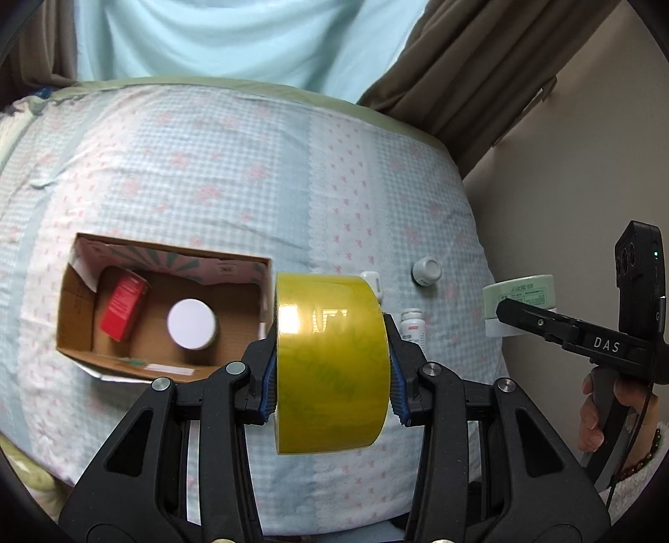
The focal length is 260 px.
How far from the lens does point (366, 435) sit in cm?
7.9

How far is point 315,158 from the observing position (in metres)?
0.552

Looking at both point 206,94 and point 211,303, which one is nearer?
point 211,303

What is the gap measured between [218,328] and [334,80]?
0.920 m

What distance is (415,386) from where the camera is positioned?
7.2 cm

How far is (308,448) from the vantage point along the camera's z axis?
0.078 metres

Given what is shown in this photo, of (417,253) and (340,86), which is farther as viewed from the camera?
(340,86)

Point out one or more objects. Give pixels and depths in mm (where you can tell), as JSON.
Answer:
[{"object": "bed", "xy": [209, 176], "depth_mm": 444}, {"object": "cardboard box", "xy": [75, 318]}, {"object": "red carton", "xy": [123, 311], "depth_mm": 270}, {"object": "yellow tape roll", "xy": [330, 368], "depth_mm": 78}, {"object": "white-lidded jar", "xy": [192, 324], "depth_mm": 298}]

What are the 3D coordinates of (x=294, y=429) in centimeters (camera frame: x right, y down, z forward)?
(-1.4, 6.0, 7.4)

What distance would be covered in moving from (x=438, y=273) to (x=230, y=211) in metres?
0.419

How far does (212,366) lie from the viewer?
320 mm

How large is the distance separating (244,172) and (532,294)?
0.502 m

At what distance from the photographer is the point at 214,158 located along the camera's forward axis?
462 millimetres

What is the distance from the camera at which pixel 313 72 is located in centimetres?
77.6

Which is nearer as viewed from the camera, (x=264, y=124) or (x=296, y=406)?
(x=296, y=406)

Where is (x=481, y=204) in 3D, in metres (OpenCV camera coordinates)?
(0.561, -0.194, 0.849)

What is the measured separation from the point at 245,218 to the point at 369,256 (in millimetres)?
248

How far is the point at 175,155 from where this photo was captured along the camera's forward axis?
43.2 cm
